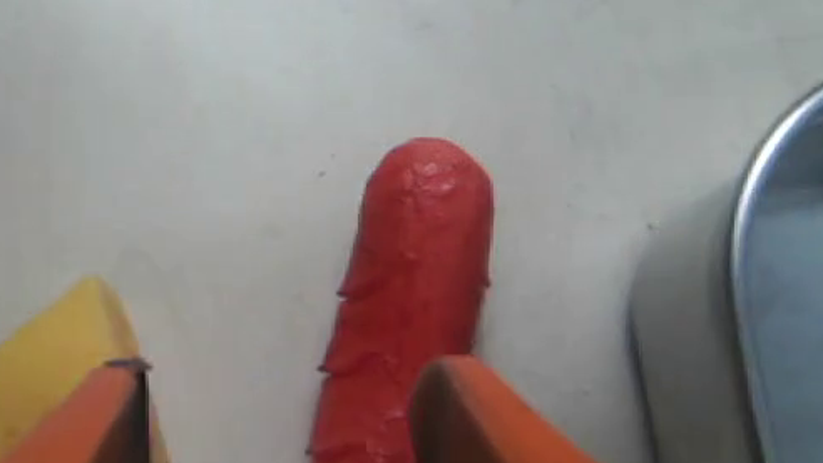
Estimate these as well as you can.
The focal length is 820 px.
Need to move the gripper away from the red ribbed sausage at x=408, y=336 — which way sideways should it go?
Left
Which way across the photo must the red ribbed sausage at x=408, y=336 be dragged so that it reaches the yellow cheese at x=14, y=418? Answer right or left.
Left
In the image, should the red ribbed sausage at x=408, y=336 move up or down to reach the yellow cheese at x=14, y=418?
Down
